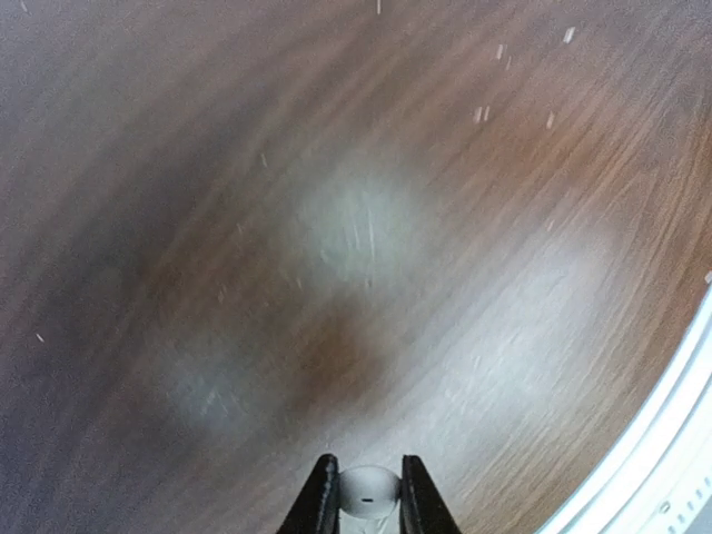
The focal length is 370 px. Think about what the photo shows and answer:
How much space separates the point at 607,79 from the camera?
18.3 cm

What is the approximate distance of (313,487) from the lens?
0.07 metres

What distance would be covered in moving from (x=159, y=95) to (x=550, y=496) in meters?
0.32

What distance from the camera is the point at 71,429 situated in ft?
0.53

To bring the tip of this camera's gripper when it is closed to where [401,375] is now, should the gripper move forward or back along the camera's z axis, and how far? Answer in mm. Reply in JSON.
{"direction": "forward", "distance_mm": 77}

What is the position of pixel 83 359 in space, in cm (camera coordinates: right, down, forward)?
(-15.7, 4.6, 16.6)

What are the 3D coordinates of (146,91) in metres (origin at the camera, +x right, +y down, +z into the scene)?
(-0.128, -0.109, 0.175)

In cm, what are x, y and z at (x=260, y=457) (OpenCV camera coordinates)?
(-5.1, 8.8, 16.5)

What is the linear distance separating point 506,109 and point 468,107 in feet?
0.07

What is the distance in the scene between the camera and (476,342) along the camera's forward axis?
17.1 cm

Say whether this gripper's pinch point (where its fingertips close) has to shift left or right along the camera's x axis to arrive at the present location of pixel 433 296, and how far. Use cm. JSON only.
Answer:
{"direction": "right", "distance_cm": 3.0}

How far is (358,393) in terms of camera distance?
16.9 cm

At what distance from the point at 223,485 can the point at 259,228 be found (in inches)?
5.23

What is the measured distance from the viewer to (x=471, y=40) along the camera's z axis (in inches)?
7.13

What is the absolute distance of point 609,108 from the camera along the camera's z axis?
7.14 inches

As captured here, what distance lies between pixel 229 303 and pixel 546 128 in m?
0.19

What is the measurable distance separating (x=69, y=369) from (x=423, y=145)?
0.23m

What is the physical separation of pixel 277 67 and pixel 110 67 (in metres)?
0.12

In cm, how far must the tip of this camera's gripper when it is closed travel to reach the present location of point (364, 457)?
8.1

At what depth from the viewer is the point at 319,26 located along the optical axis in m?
0.18

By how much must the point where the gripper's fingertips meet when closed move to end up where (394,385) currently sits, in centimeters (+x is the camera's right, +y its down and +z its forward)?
(1.2, -0.3, 7.6)

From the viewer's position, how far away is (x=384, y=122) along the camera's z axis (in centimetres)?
17.6
